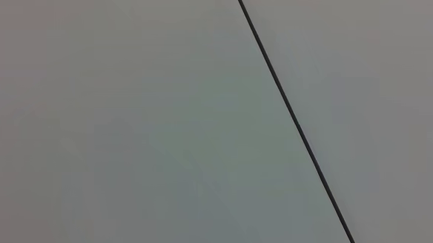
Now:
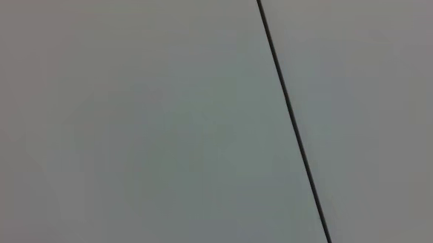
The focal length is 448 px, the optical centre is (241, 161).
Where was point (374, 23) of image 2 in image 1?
[391, 91]
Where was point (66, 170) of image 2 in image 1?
out of view
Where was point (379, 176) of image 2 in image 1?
[420, 234]
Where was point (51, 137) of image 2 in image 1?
[113, 233]
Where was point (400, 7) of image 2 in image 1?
[413, 73]
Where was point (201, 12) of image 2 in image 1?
[231, 105]
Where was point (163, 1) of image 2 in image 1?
[197, 101]
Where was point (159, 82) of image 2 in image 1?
[201, 171]
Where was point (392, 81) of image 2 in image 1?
[417, 142]
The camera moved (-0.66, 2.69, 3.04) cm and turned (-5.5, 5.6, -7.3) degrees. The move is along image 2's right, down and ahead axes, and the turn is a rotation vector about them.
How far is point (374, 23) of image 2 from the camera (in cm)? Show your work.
Match in image 1: (391, 91)
Lens distortion: small
Corrected for the turn = (391, 91) rotated by (5.5, -5.6, 7.3) degrees = (356, 66)
Shift in y = 66 - 23 = 43 px
Pixels from centre = 66 - 161 = -95 px
Depth = (focal length * move down - pixels from centre * move ahead) / shift = (448 * 2.69 - (-95) * 3.04) / 43 = (1205.12 - (-288.8)) / 43 = 1493.92 / 43 = 34.7 cm
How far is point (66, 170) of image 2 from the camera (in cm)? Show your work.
Match in image 1: out of view, so can't triangulate
Estimated depth: about 34.7 cm
